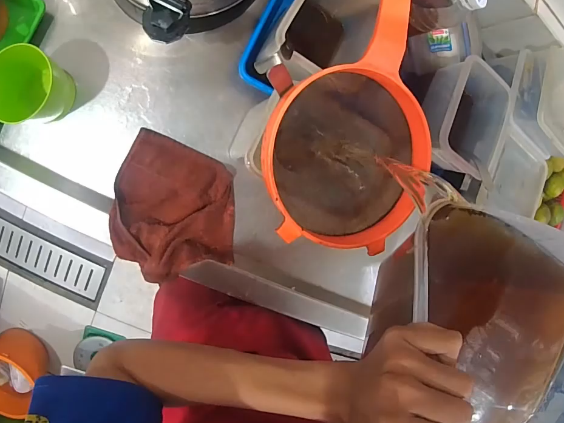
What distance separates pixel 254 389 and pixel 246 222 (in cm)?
30.1

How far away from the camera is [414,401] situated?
17.9 centimetres

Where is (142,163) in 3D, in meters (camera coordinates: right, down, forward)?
(-0.190, -0.065, 0.482)

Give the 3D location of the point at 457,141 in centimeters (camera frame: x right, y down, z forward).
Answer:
(26.2, -10.2, 50.1)

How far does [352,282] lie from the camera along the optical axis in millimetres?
602

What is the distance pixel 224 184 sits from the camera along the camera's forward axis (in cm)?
50.6

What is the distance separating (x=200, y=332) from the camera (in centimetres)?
53.7

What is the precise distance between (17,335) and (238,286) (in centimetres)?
138.9

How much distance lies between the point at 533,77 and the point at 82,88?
66.7cm

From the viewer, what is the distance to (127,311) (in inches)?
56.40

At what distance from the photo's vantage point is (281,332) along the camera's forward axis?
0.542 m

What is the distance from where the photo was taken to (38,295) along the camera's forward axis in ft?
4.255

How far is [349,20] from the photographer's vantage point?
1.504 feet

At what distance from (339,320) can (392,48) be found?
43.2 centimetres

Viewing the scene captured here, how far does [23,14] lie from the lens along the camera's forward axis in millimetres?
390

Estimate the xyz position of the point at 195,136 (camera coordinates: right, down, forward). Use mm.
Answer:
(-119, -105, 502)

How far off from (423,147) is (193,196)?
0.309 meters
